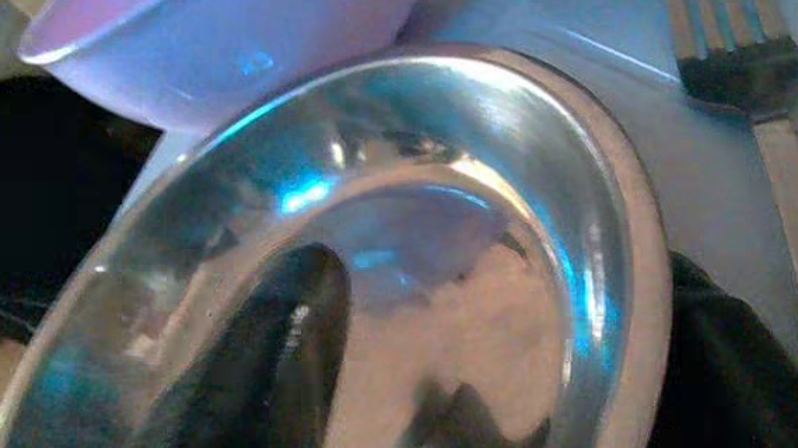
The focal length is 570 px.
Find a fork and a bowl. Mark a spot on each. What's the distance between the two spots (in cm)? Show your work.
Fork: at (748, 66), depth ≈ 11.3 cm
Bowl: at (198, 11), depth ≈ 13.2 cm
Gap in the image plane ≈ 12.0 cm
Depth gap = 13.2 − 11.3 = 1.9 cm
Total distance = √(gap in the image plane² + depth gap²) = √(12.0² + 1.9²) = 12.1 cm
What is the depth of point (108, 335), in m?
0.15
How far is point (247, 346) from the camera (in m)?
0.07
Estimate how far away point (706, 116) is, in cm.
11.5
